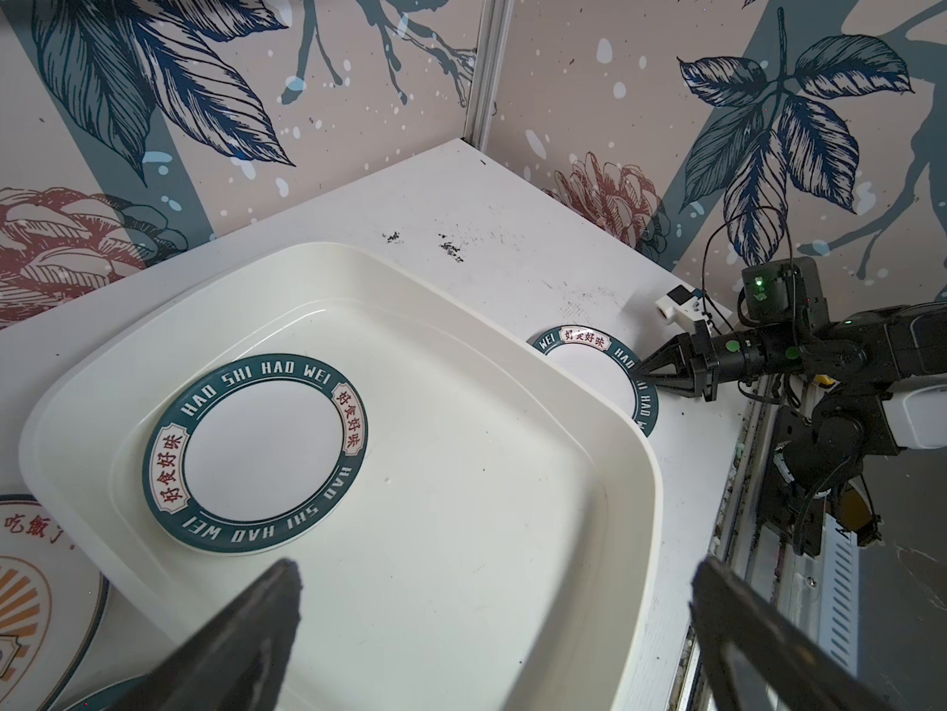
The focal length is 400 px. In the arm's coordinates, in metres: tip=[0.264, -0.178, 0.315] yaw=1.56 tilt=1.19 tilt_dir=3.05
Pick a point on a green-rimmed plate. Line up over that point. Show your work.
Green-rimmed plate: at (258, 440)
Spot straight below the gripper: (416, 680)
Error right in the image ≈ -0.174 m
Error up in the image ≈ 0.172 m
Image right, in the arm's axes = (cos(yaw), sin(yaw)) = (cos(1.56), sin(1.56)) = (0.011, 1.000)
Image up, in the arm's axes = (-sin(yaw), cos(yaw)) = (-1.000, 0.011)
Move = error right × image right + error up × image up = -0.174 × (0.011, 1.000) + 0.172 × (-1.000, 0.011) = (-0.174, -0.172) m
Goal = tip + move = (0.264, -0.178) + (-0.174, -0.172) = (0.090, -0.350) m
Distance to move = √((-0.174)² + (-0.172)²) = 0.245 m
Lined up already (within 0.02 m)? 0.245 ≥ 0.02, so no
